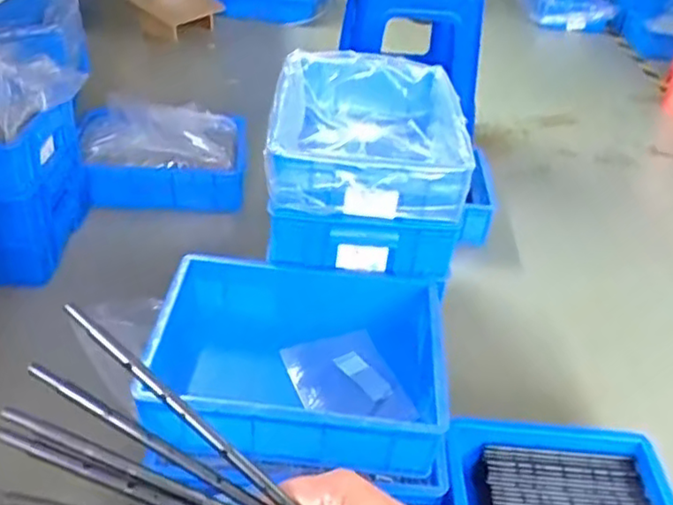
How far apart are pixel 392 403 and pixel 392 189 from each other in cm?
33.0

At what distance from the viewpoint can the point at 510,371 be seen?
1.80 meters

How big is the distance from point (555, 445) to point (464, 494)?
184 millimetres

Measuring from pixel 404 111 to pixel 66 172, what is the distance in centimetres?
73.1

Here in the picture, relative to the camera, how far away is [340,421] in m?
0.89

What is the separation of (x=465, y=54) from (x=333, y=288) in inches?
43.43

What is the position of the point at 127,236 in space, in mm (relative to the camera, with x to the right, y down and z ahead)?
(-489, -38, 1603)

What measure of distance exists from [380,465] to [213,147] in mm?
1008

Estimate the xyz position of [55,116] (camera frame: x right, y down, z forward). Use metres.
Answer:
(-0.556, -0.270, 1.353)

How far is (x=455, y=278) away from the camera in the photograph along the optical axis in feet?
5.93

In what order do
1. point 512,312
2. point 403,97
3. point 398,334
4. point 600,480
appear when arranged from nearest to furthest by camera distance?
1. point 600,480
2. point 398,334
3. point 403,97
4. point 512,312

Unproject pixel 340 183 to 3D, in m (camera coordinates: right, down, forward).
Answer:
(0.006, -0.106, 1.046)

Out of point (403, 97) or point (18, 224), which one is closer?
point (18, 224)

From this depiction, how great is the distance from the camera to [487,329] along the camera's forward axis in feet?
5.89

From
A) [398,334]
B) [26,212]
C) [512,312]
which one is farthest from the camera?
[512,312]

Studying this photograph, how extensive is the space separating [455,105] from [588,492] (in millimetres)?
676

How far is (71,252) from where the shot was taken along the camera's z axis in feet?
4.88

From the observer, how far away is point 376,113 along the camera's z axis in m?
1.44

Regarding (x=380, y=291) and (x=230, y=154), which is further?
(x=230, y=154)

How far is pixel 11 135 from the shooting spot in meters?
1.22

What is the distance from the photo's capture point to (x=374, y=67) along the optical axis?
138.7 centimetres

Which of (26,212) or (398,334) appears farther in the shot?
(26,212)

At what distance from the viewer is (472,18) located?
6.183 feet
